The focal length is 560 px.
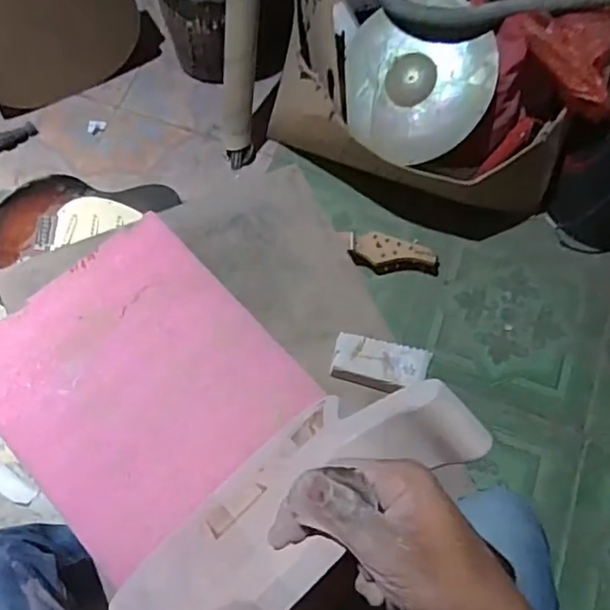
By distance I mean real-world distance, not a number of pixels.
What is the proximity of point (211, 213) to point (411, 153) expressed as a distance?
0.517 meters

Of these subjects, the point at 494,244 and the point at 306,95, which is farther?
the point at 494,244

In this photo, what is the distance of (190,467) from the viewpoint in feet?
2.078

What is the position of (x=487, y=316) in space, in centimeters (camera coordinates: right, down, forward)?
(37.6, 3.5, 124.7)

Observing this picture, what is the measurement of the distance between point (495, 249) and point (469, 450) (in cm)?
110.8

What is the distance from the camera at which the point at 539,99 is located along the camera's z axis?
1.371 meters

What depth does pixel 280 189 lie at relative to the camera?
0.812 metres

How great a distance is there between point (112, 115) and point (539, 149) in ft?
2.984

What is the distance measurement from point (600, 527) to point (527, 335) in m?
0.394

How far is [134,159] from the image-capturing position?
1302mm

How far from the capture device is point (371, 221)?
1293 millimetres

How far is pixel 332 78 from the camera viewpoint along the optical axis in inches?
45.99

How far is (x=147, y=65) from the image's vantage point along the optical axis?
1418 mm

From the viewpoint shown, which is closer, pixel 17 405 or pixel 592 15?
pixel 17 405

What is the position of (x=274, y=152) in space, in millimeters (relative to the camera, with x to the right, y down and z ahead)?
(-79, -336, 1348)

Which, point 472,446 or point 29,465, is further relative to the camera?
point 29,465

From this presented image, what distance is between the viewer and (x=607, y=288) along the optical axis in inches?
50.43

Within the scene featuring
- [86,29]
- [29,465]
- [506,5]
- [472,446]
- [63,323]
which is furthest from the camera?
[86,29]

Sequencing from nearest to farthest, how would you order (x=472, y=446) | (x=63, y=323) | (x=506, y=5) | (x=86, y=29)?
(x=472, y=446) → (x=63, y=323) → (x=506, y=5) → (x=86, y=29)

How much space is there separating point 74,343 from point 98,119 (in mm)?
820

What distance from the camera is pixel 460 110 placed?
1144 mm

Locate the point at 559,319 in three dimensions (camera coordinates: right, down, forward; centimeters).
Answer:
(51.5, 4.1, 123.9)

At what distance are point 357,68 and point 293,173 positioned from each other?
451mm
